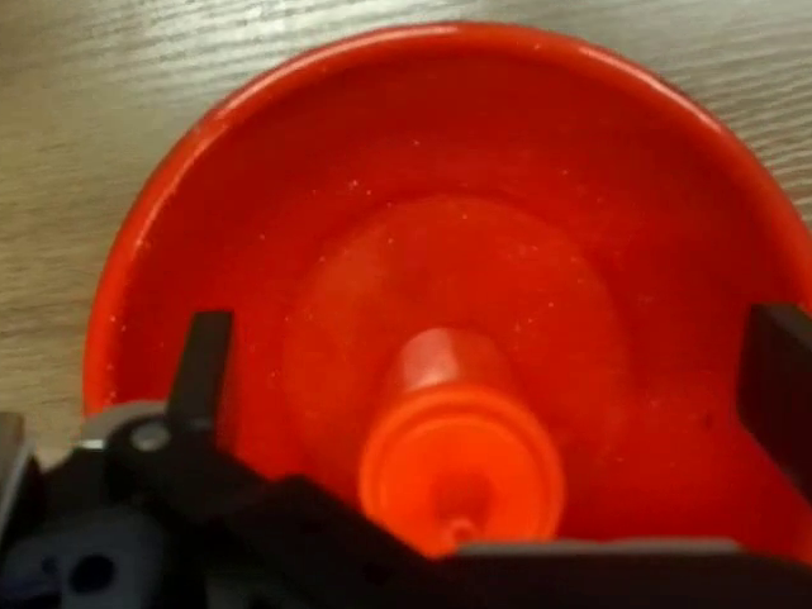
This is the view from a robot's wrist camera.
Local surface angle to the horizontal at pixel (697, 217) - 68 deg
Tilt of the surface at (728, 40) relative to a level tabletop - 0 deg
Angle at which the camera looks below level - 83 deg
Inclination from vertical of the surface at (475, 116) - 26 deg
